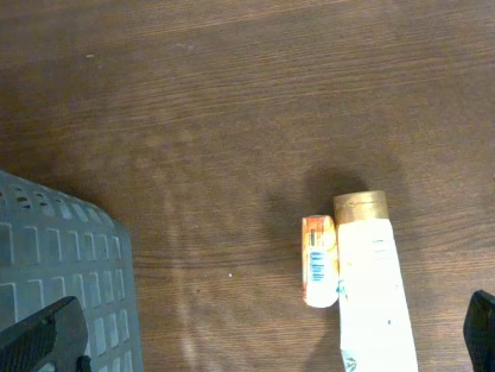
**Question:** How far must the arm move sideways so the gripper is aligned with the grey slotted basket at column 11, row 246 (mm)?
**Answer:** 157 mm to the left

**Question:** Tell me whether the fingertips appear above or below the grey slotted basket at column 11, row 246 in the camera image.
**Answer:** below

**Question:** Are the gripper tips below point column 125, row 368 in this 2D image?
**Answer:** no

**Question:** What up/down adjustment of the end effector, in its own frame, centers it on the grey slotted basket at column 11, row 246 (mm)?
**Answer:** 63 mm down

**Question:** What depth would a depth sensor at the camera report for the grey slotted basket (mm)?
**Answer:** 226 mm

